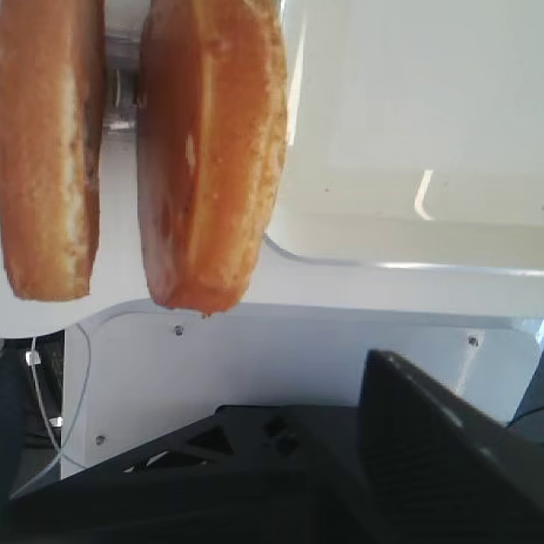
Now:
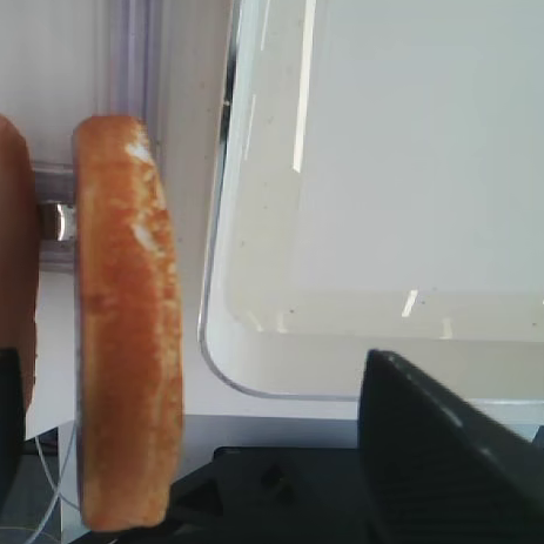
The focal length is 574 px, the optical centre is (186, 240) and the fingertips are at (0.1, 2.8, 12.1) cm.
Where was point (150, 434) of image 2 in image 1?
[257, 164]
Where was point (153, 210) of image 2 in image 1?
out of view
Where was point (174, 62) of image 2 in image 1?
out of view
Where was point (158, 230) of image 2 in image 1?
out of view
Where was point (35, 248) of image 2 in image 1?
[100, 112]
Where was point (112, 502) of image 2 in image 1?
[216, 242]
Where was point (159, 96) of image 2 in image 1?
out of view
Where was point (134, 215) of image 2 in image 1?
out of view
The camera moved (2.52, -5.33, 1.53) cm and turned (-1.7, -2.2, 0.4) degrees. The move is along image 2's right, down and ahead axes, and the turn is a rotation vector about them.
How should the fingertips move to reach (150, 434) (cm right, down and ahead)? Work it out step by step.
In image 1: (257, 164)
Lens distortion: small
Without the rotation = (257, 164) rotated by (1.7, 2.2, -0.4) degrees = (279, 146)
Disparity in y = 146 - 434 = -288 px
Pixels from centre = 146 - 240 = -94 px
Depth = (focal length · move down - pixels from centre · move ahead) / disparity = (574 · (-5.33) - (-94) · 1.53) / (-288) = (-3059.42 - (-143.82)) / (-288) = -2915.6 / (-288) = 10.1 cm
Right of the camera = (x - centre x) · depth / focal length = (150 - 186) · 10.1 / 574 = -0.6 cm
Down from the camera = (y - centre y) · depth / focal length = (434 - 240) · 10.1 / 574 = 3.4 cm
Offset = (right, down, depth) - fingertips = (-0.6, 3.4, 10.1) - (0.1, 2.8, 12.1) = (-0.7, 0.6, -2.0) cm
Between the fingers? yes
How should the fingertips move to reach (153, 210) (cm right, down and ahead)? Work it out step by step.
In image 1: out of view, so can't triangulate
Estimated depth ≈ 10.8 cm
Right of the camera = (x - centre x) · depth / focal length = (153 - 186) · 10.8 / 574 = -0.6 cm
Down from the camera = (y - centre y) · depth / focal length = (210 - 240) · 10.8 / 574 = -0.6 cm
Offset = (right, down, depth) - fingertips = (-0.6, -0.6, 10.8) - (0.1, 2.8, 12.1) = (-0.7, -3.4, -1.3) cm
Between the fingers? no
